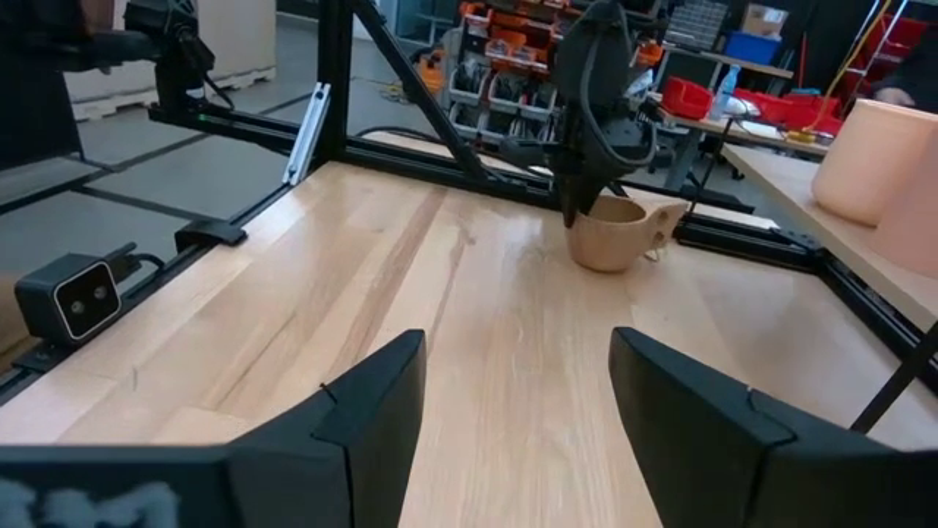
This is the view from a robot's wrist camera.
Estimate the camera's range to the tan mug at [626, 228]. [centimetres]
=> 53.3cm.
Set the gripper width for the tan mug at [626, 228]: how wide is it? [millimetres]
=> 90mm.
